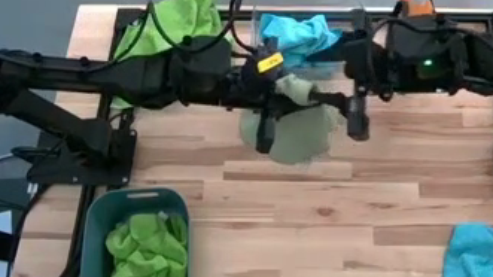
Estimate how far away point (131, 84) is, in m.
0.667
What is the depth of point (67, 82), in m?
0.657
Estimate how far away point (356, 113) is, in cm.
62.2
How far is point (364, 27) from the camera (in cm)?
65.6
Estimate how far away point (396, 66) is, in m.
0.625
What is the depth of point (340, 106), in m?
0.634
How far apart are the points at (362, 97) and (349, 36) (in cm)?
8.8
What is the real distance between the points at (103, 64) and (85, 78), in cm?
3.1
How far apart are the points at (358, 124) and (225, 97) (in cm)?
20.5
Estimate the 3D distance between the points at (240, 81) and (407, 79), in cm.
24.2
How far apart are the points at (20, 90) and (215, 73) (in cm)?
28.5
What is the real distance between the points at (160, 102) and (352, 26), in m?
0.293
